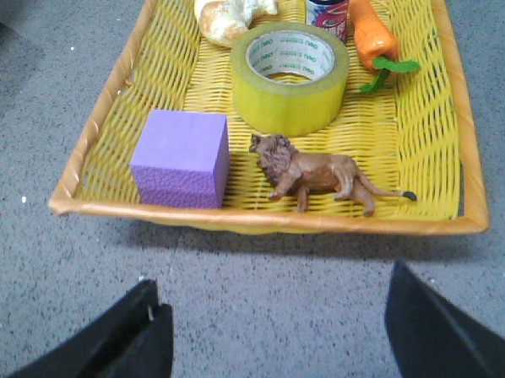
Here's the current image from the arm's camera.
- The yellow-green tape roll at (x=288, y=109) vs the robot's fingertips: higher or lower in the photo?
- higher
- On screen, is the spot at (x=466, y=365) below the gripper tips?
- yes
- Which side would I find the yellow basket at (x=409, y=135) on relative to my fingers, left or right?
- right
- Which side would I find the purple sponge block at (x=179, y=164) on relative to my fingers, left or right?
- left
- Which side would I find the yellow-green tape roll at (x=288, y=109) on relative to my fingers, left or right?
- right
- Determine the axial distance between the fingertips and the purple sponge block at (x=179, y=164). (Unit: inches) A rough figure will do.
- 7 inches
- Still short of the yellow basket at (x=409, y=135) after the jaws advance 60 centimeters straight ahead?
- no
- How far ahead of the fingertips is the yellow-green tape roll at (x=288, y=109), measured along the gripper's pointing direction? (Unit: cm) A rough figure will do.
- 27 centimeters
